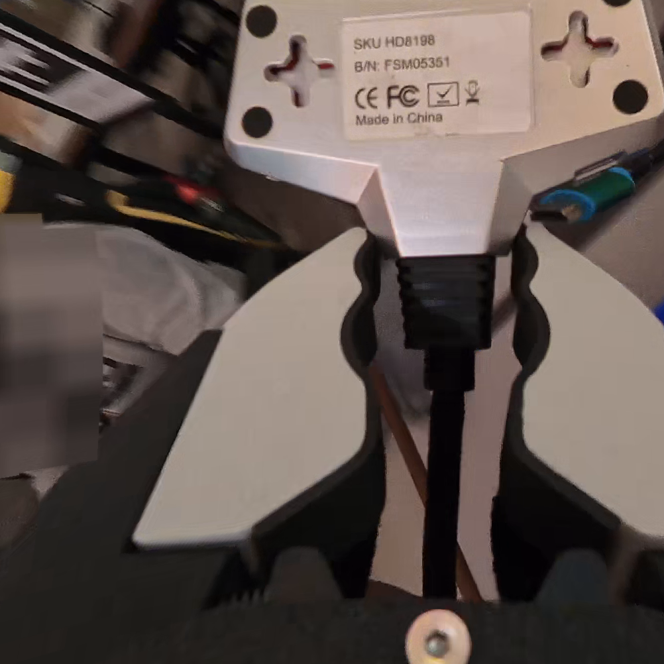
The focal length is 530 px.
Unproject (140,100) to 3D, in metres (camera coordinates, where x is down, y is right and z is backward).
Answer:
(-0.319, -0.247, -0.768)

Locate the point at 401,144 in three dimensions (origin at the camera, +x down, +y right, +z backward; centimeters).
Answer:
(-4.0, 1.6, -11.0)

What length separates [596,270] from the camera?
0.321 feet

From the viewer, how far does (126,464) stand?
0.08m

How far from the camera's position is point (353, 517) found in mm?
77

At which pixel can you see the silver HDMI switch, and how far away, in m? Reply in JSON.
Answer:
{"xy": [444, 81], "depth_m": 0.103}

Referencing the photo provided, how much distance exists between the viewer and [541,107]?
0.10 m

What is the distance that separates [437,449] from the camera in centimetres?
13.2

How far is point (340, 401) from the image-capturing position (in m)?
0.08

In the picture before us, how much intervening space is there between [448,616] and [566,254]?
7.6 centimetres

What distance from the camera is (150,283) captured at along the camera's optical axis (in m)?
0.91

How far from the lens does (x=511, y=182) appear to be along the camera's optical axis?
0.347ft
